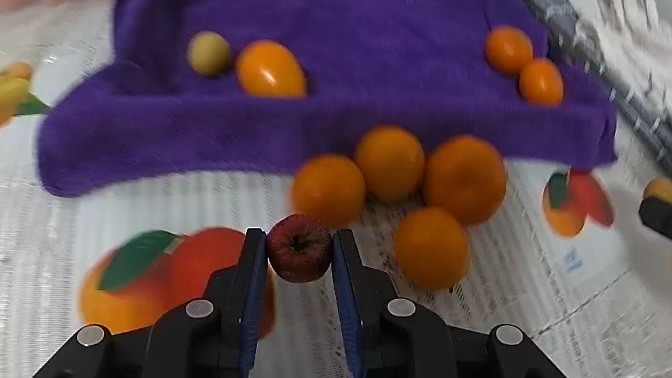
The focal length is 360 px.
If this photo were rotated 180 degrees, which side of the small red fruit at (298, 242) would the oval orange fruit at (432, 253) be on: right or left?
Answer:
left
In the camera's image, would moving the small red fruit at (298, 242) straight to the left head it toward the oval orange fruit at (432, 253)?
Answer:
no
